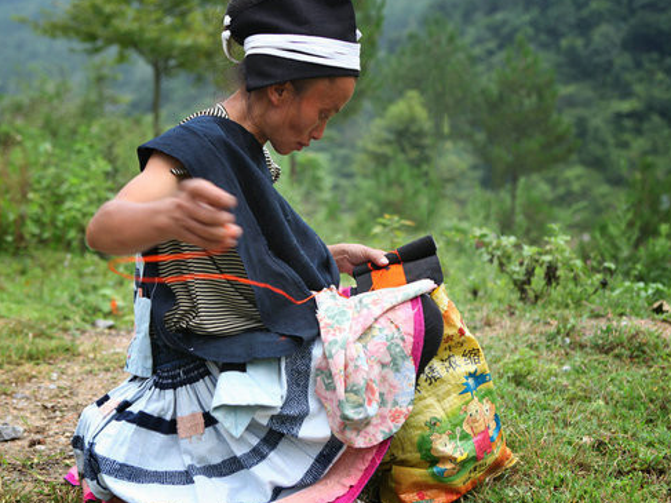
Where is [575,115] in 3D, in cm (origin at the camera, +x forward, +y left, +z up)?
(3202, -1298, 738)

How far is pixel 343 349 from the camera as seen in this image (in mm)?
1482

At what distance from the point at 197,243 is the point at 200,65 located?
40.4 feet

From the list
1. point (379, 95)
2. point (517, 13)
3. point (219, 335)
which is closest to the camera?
point (219, 335)

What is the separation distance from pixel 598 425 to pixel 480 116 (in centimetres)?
2238

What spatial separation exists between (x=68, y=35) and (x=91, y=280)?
9.28 meters

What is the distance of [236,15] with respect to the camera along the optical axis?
1.53 metres

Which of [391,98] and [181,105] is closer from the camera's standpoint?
[391,98]

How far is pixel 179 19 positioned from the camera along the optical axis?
12379mm

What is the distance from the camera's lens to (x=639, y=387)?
2.37 meters

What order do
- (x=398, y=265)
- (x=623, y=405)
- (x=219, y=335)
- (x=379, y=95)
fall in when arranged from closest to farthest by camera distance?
1. (x=219, y=335)
2. (x=398, y=265)
3. (x=623, y=405)
4. (x=379, y=95)

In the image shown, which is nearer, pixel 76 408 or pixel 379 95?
pixel 76 408

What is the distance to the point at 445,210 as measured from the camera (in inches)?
549

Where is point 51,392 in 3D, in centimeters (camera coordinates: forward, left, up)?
(260, 124, -61)

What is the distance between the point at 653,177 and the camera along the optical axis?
924cm

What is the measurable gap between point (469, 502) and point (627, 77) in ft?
117

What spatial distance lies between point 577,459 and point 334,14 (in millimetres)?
1555

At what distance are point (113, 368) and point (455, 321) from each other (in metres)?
1.92

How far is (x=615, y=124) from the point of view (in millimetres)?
31041

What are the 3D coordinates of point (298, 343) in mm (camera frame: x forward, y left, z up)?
(1518, 95, -236)

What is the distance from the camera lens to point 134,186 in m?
1.31

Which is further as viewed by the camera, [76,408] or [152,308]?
[76,408]

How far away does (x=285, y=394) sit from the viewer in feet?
4.85
